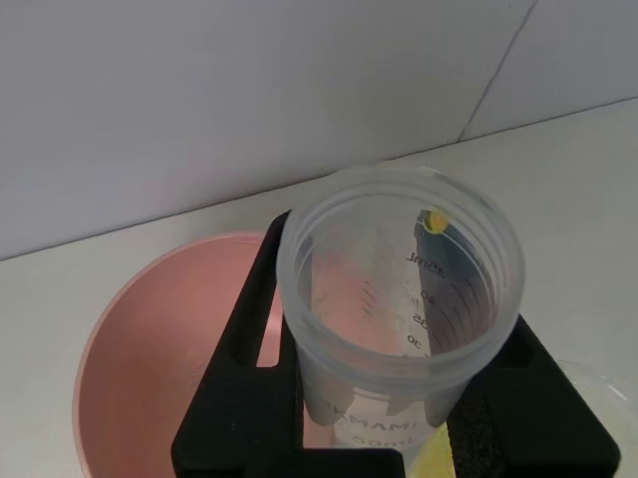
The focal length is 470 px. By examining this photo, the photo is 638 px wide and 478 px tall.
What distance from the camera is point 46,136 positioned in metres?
0.221

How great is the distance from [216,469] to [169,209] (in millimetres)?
274

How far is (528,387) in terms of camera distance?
7.3 centimetres

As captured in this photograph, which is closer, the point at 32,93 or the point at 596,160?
the point at 32,93

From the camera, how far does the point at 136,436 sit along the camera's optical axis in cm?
23.1

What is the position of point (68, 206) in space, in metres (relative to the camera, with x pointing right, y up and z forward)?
(-0.147, 0.019, 0.274)

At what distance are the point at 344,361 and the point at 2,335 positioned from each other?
289 millimetres

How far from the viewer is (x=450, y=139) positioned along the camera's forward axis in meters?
0.380

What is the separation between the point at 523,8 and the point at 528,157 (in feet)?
0.467

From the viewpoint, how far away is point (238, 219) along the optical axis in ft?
1.087

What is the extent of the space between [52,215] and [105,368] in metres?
0.109

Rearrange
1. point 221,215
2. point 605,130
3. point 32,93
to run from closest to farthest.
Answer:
point 32,93 → point 221,215 → point 605,130

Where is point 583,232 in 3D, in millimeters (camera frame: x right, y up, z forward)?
(205, 5, 356)

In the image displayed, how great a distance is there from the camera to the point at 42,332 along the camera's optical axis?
0.284 m

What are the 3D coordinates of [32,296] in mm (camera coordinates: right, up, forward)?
(-180, -36, 292)

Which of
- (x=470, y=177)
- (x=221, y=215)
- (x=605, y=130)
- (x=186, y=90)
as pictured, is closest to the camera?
(x=186, y=90)

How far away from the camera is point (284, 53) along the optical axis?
233mm

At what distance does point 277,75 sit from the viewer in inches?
9.63

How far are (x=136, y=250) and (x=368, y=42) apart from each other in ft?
0.648

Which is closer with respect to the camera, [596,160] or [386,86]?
[386,86]

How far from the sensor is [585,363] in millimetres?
310

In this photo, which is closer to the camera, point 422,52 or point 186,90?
point 186,90

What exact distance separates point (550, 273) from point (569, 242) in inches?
1.35
